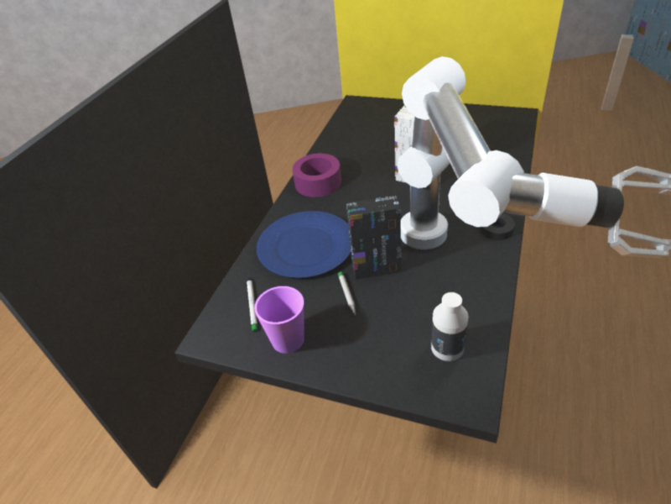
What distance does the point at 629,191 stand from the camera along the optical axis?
7.891 ft

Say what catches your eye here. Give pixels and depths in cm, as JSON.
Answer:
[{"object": "plate", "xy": [304, 244], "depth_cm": 110.7}, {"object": "cup", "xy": [282, 310], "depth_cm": 91.9}]

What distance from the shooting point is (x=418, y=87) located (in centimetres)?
83.4

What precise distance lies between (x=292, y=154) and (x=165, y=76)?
5.279 ft

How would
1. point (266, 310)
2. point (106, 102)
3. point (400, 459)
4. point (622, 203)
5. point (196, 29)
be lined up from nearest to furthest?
point (622, 203), point (266, 310), point (106, 102), point (196, 29), point (400, 459)

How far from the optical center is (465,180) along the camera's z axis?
683 millimetres

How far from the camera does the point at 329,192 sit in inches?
48.51

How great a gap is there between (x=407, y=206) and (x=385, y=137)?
306 millimetres

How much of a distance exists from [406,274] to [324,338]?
0.712 feet

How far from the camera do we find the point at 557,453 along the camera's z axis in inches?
61.23

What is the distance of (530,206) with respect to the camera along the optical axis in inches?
27.51

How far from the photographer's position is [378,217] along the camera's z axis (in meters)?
0.92

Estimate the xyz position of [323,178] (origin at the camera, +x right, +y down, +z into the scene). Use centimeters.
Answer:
(-2.8, -17.1, 120.2)

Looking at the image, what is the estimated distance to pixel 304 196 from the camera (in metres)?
1.24

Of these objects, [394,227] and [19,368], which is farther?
[19,368]

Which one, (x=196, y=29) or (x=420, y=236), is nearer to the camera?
(x=420, y=236)

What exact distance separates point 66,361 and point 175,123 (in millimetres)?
663

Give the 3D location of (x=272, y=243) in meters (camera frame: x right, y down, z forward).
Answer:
(-0.137, -0.019, 1.111)
